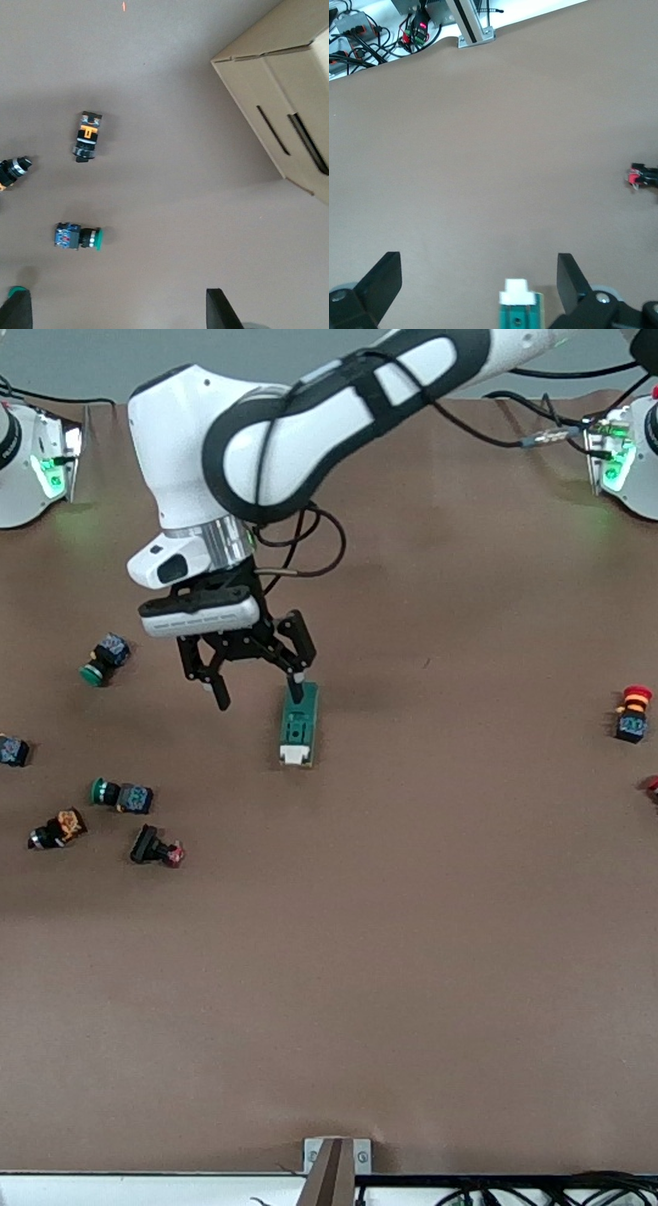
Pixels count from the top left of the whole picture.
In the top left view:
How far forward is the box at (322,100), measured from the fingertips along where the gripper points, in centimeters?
9.5 cm.
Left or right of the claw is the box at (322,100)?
Right.
